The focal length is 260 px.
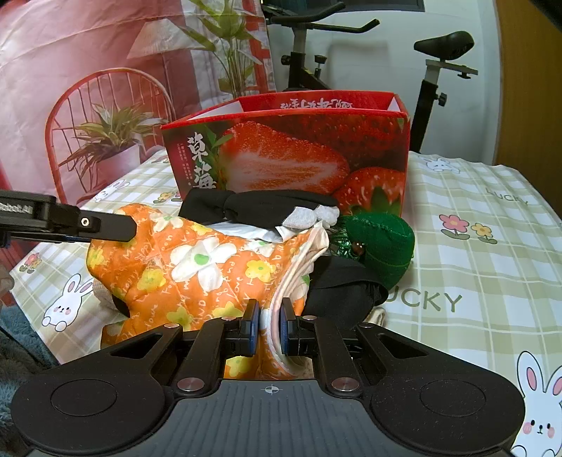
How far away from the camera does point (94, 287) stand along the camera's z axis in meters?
0.222

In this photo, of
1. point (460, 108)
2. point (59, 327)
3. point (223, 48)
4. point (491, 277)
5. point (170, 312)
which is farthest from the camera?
point (460, 108)

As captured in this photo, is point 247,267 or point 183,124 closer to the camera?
point 247,267

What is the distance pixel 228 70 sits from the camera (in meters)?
0.797

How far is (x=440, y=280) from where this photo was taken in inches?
7.79

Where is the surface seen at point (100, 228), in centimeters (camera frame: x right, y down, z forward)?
(-11.1, -1.1, 14.7)

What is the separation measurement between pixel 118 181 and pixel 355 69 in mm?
1191

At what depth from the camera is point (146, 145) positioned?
0.686 metres

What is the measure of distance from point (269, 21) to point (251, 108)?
798mm

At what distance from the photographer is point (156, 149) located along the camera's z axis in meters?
0.719

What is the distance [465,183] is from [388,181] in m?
0.229

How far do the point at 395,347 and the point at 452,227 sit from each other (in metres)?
0.260

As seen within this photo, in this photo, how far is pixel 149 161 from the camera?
0.647m

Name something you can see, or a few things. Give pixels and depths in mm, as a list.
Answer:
- orange cloth (197, 271): 158 mm

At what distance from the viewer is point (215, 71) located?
0.761 m

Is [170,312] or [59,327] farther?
[59,327]

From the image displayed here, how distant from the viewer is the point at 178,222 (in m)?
0.190

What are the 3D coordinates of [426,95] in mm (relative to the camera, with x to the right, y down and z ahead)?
(579, -552, 713)
